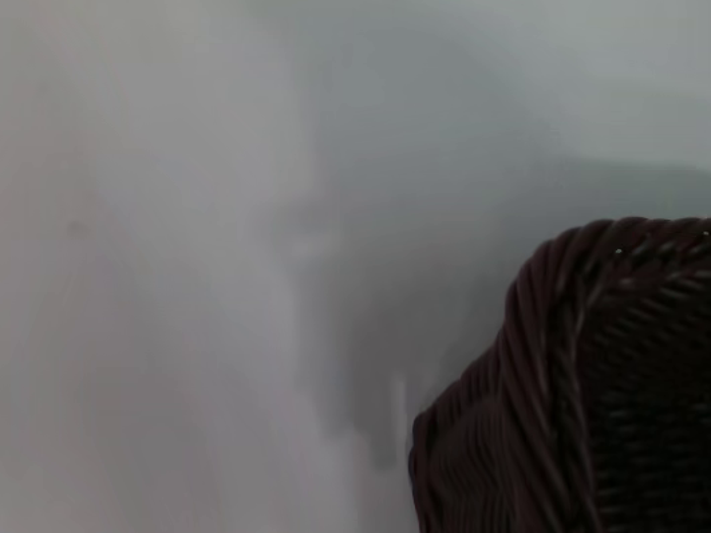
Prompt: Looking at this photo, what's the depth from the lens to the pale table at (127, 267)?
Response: 0.242m

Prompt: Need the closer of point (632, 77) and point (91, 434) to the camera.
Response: point (91, 434)

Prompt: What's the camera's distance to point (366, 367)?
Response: 0.265m

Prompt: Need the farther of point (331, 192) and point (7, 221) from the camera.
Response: point (331, 192)

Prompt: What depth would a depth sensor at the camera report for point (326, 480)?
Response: 0.253m

